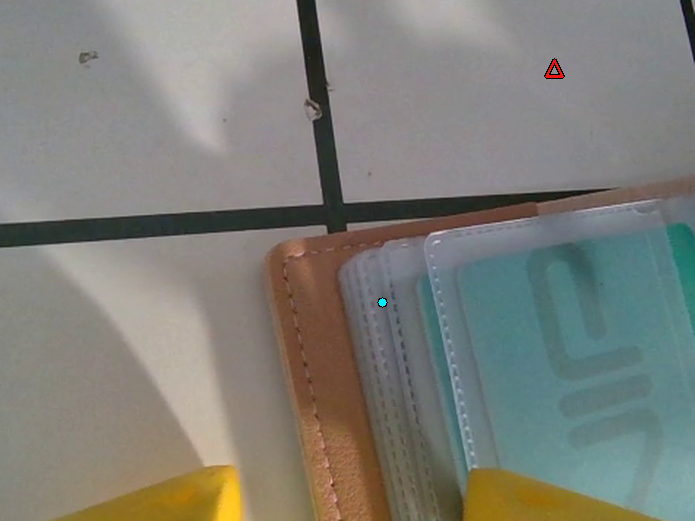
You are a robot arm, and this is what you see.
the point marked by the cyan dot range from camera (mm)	100
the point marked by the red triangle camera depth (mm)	132
